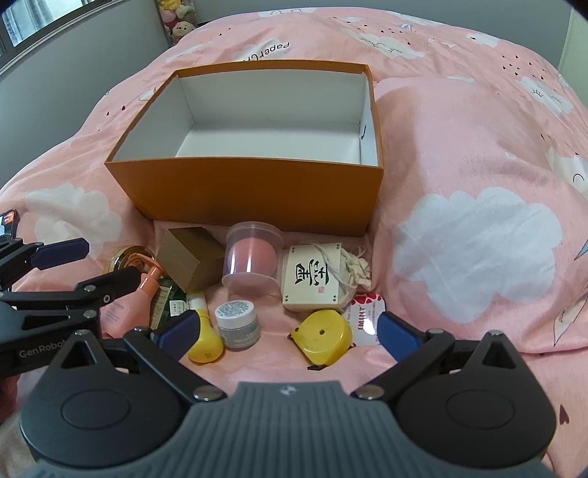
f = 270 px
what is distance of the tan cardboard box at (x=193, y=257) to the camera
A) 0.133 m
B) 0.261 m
B) 0.261 m
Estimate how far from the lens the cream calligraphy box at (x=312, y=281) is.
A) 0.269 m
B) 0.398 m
A) 0.269 m
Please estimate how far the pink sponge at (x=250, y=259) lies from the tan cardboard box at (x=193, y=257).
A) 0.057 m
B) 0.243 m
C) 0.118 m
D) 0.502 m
A) 0.057 m
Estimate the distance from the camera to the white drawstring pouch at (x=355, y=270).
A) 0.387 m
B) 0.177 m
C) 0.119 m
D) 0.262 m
D) 0.262 m
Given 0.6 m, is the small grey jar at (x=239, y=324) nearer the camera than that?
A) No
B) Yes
B) Yes
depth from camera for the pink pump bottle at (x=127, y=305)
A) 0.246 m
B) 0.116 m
A) 0.246 m
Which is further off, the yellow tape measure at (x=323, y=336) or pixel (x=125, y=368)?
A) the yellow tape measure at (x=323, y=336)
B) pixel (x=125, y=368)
A) the yellow tape measure at (x=323, y=336)
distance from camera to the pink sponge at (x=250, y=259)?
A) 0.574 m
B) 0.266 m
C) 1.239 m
B) 0.266 m
